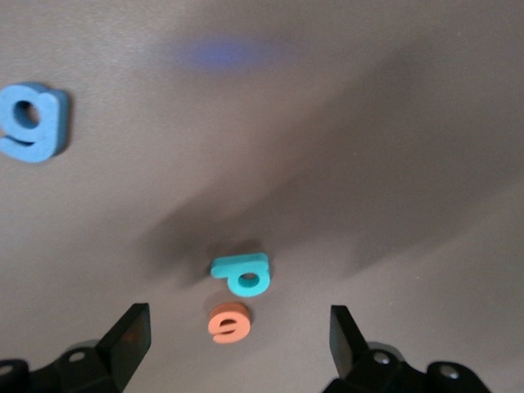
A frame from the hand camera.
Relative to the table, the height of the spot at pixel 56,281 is 0.0 in.
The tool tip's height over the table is 1.0 in.
